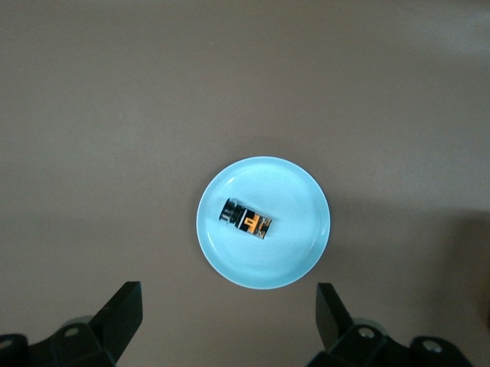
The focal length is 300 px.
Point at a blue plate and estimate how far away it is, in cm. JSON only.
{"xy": [269, 185], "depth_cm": 42.6}
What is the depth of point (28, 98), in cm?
42.0
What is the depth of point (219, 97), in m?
0.424
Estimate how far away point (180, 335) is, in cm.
43.8
